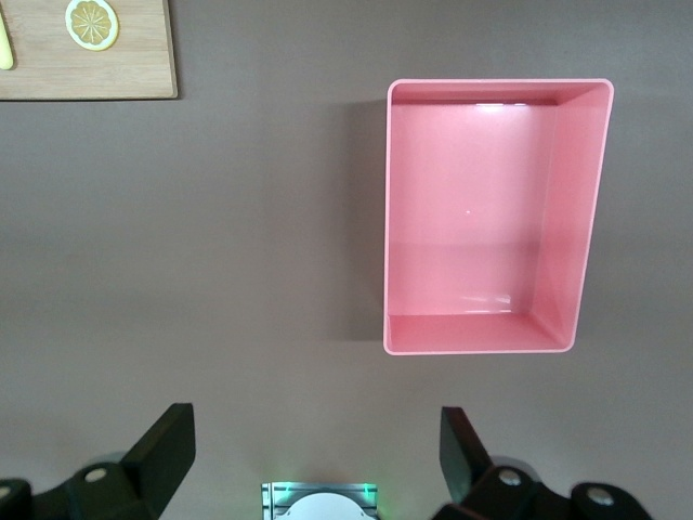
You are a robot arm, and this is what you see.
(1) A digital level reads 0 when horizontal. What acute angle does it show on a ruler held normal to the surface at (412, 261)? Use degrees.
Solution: 90
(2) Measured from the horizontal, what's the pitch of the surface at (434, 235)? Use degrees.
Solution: 0
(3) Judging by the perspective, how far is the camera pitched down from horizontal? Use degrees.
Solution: 74
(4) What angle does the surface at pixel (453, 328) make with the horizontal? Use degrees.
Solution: 88
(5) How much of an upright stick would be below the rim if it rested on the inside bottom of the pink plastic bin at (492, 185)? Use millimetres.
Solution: 95
